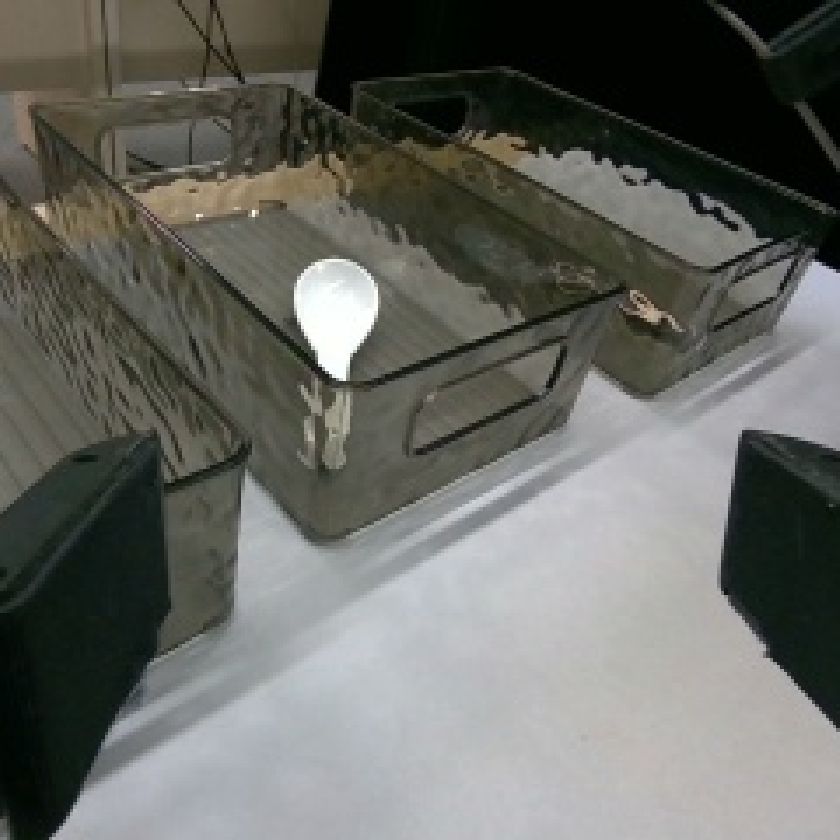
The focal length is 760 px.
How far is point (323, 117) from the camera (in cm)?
43.3
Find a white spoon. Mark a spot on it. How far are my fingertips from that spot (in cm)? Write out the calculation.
Where the fingertips would meet: at (452, 470), depth ≈ 11.4 cm
White spoon: at (334, 285), depth ≈ 38.4 cm
Forward = object depth − fingertip depth = 38.4 − 11.4 = 27.0 cm
Right of the fingertips ≈ -3.7 cm
Down from the fingertips ≈ -7.6 cm
Total distance = √(forward² + right² + down²) = √(27.0² + (-3.7)² + (-7.6)²) = 28.3 cm
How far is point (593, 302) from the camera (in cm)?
30.0
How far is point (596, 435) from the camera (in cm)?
36.1
